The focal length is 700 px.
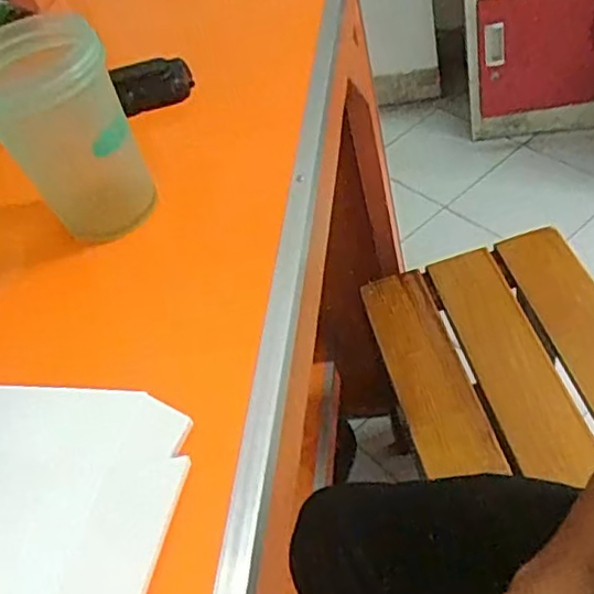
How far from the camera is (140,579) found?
0.33 metres

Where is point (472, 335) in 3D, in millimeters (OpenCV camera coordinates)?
(267, 59, 1051)

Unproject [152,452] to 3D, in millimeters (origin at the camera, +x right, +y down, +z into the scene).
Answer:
(-76, 83, 378)

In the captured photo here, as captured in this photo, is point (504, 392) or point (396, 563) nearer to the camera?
point (396, 563)

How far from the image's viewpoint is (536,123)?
1.81 metres

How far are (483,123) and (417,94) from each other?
0.975 ft

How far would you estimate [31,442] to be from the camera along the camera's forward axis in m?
0.40

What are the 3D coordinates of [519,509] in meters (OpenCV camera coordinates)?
(0.225, 0.215, 0.694)

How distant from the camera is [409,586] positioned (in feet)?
2.31

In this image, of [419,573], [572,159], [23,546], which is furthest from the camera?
[572,159]

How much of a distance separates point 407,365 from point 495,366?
0.25m

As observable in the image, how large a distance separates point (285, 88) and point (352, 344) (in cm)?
48.5

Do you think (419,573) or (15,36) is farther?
(419,573)

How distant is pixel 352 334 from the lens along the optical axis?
1.34 m

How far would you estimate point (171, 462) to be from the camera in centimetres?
37.1

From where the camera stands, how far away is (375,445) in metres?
1.37

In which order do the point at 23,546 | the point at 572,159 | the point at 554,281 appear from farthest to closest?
the point at 572,159
the point at 554,281
the point at 23,546

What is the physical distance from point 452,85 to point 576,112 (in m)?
0.38

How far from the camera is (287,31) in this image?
1.11m

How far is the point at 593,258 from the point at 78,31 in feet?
4.33

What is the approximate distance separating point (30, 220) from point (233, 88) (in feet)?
2.08

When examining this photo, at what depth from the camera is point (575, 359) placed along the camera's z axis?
1.04m

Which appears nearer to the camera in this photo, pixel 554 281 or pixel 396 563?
pixel 396 563
